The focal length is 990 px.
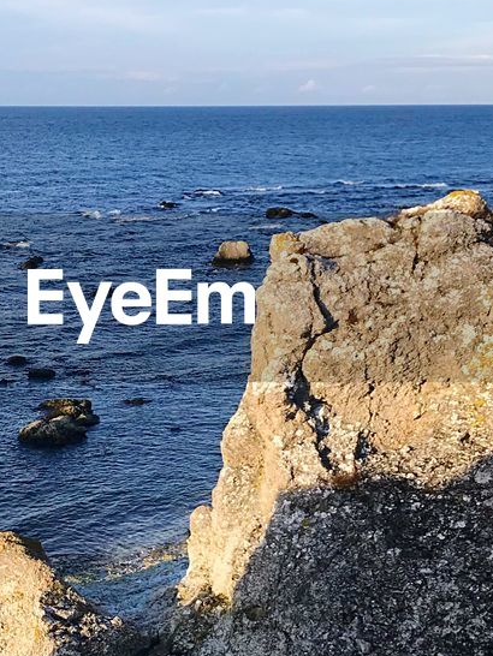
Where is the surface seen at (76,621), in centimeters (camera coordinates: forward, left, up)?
(2329, 404, -696)

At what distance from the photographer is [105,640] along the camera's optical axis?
23.2 m

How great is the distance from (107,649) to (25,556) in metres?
3.62

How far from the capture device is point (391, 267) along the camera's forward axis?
22.8m

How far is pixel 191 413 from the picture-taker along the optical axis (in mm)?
56374

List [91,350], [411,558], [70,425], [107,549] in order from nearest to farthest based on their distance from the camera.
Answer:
1. [411,558]
2. [107,549]
3. [70,425]
4. [91,350]

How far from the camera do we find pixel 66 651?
22061 millimetres

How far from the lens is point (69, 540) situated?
41089 millimetres

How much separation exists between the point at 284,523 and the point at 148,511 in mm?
23352

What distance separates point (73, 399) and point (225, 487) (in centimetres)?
3525

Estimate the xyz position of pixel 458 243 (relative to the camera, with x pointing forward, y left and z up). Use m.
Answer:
(22.56, -4.67, 1.89)

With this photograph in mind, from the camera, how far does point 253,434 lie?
944 inches

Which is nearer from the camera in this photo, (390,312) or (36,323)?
(390,312)

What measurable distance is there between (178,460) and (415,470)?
29573 mm

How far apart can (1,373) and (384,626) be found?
47.5 m

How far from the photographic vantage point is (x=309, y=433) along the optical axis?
22.3 metres

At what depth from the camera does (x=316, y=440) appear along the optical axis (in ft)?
73.1

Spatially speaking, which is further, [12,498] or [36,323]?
[36,323]

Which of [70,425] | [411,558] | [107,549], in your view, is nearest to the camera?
[411,558]

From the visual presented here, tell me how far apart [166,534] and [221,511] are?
17.5 meters

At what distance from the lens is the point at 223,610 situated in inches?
923

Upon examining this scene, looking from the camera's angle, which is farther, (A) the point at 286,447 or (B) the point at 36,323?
(B) the point at 36,323

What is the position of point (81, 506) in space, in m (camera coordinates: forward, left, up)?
(44.70, 7.55, -8.14)
